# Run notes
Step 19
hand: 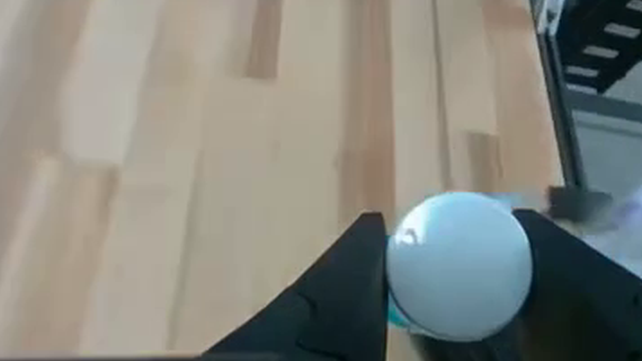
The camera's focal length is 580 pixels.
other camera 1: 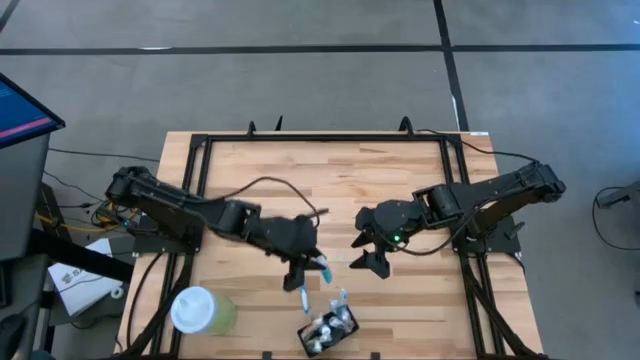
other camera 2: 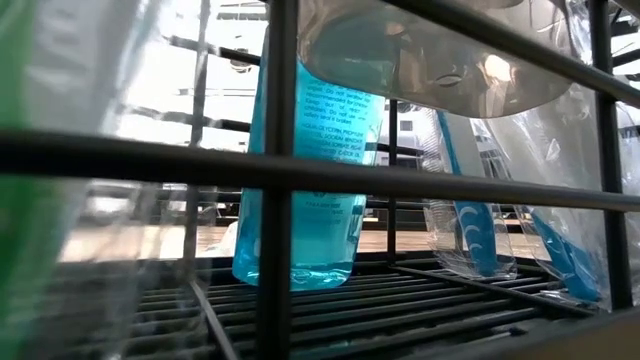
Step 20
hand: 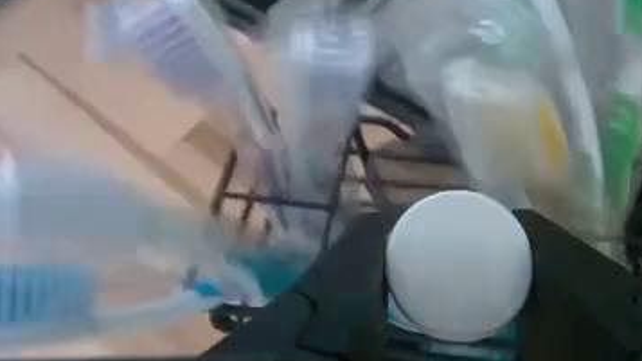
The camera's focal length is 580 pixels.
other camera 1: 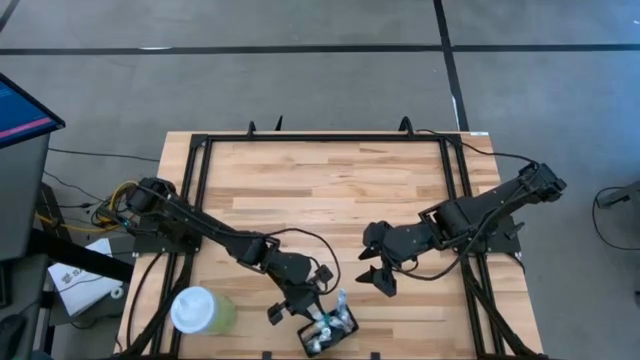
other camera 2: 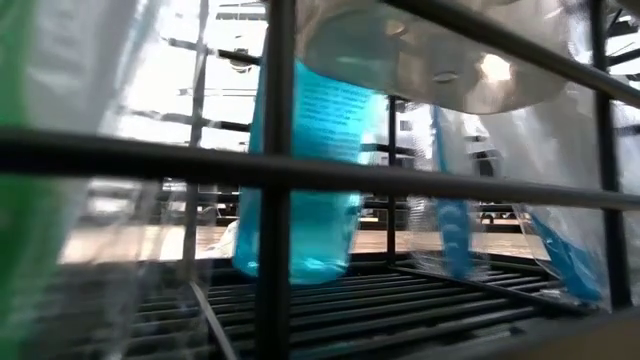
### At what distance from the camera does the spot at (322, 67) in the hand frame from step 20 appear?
Roughly 11.0cm.

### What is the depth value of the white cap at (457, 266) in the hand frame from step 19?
Its depth is about 8.8cm.

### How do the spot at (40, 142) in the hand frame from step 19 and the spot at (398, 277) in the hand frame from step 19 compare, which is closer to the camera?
The spot at (398, 277) in the hand frame from step 19 is closer.

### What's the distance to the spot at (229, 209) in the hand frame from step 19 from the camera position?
Maybe 37.8cm.

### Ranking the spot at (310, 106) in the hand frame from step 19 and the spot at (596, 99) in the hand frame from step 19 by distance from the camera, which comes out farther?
The spot at (596, 99) in the hand frame from step 19, I'd say.

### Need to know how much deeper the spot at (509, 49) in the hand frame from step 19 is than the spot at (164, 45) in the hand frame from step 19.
Depth difference is 7.4cm.

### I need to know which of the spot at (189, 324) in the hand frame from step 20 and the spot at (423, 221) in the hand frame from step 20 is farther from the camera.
The spot at (189, 324) in the hand frame from step 20 is the farther one.

